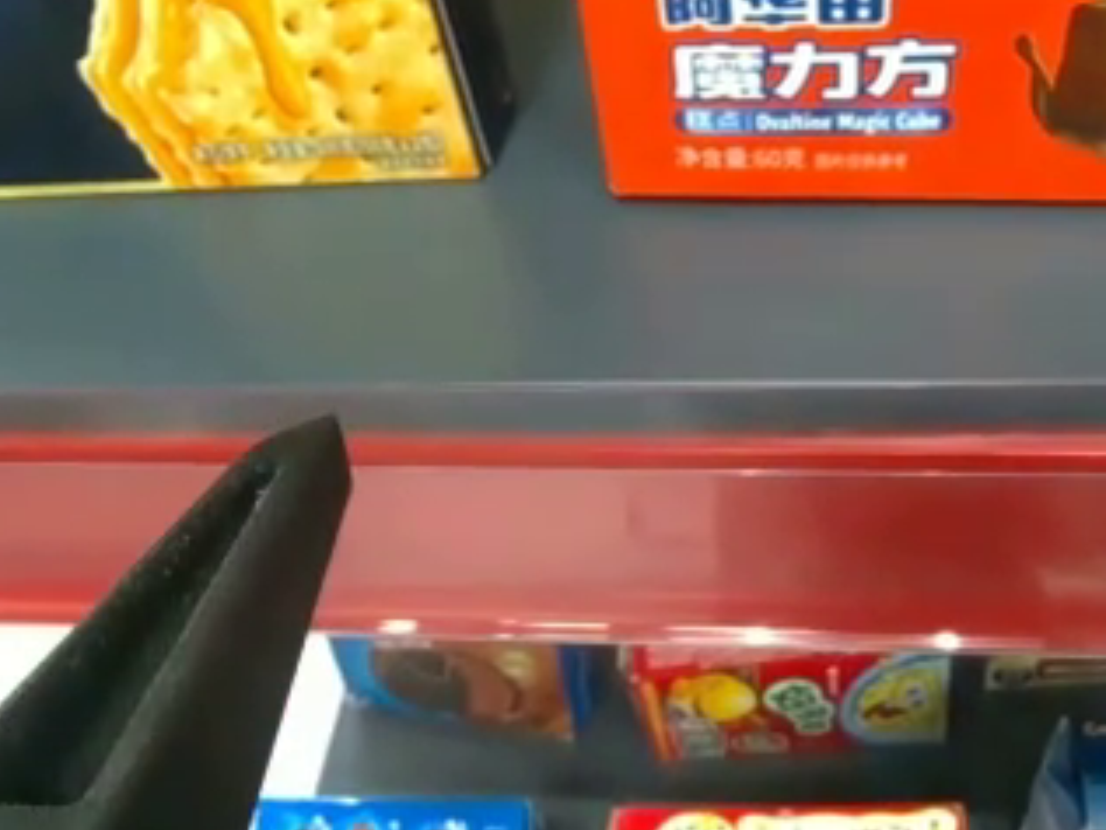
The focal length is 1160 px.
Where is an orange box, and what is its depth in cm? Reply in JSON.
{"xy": [1034, 47], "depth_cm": 20.1}
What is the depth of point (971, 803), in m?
0.549
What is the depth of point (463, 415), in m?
0.206
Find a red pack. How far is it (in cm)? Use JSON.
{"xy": [740, 702], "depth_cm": 54.5}
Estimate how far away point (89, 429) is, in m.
0.211
